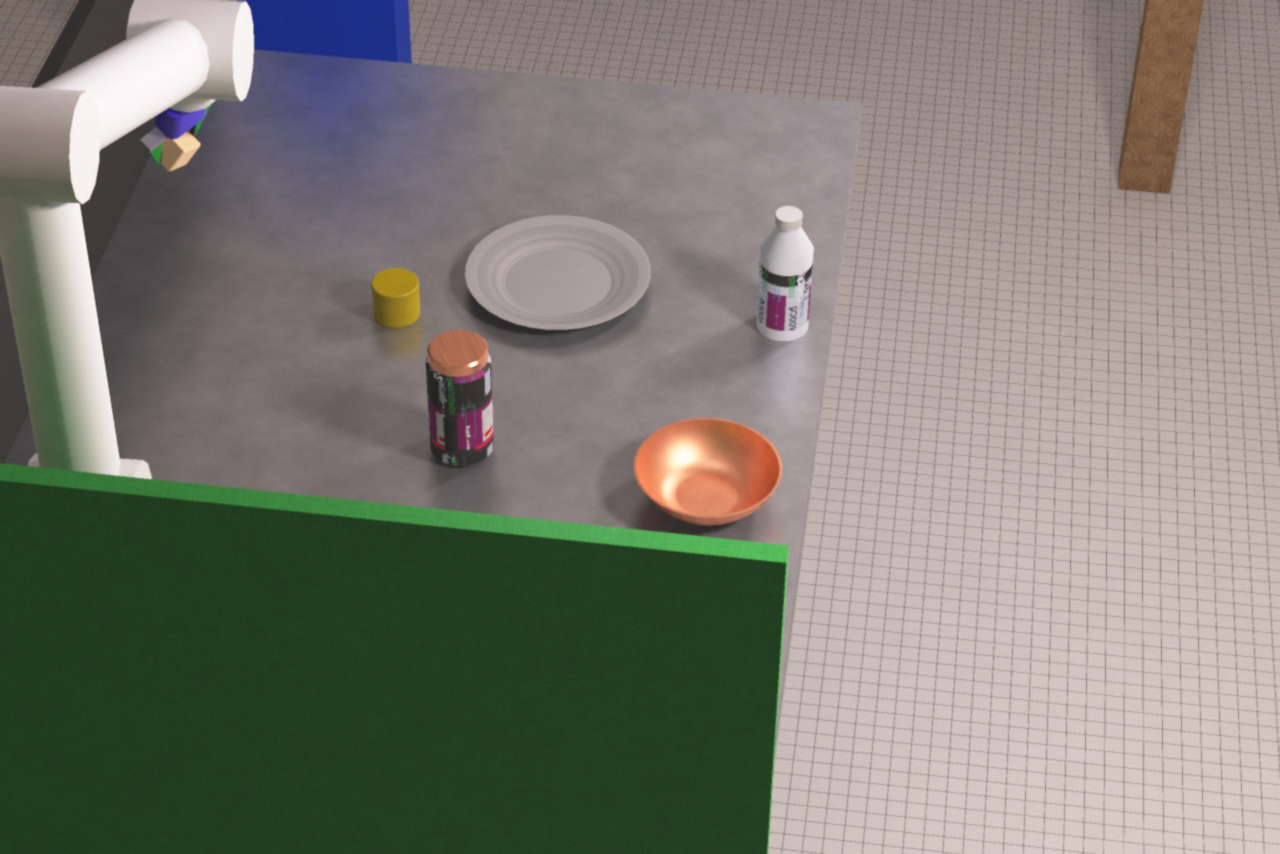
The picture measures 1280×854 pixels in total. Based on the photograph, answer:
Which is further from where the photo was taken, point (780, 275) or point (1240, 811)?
point (1240, 811)

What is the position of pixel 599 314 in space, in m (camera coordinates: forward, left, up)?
(3.077, 0.047, 0.130)

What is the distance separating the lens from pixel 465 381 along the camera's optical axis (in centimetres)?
281.2

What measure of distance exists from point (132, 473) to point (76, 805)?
0.318 meters

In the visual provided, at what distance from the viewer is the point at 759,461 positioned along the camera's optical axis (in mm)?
2872

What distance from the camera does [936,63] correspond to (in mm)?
4943

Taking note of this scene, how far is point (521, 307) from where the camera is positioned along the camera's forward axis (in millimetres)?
3097

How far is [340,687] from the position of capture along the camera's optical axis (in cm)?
226.8

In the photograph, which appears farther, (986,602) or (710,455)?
(986,602)

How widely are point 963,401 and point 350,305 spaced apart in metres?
1.408

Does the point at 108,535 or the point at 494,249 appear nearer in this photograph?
the point at 108,535

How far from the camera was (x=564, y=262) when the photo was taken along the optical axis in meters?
3.164

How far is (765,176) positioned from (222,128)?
0.691 metres

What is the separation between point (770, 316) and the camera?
3.047 metres

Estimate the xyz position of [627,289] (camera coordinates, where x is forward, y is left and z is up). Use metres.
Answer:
(3.113, 0.015, 0.161)

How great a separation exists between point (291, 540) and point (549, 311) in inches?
38.52

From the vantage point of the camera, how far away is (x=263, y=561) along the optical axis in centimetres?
218.0
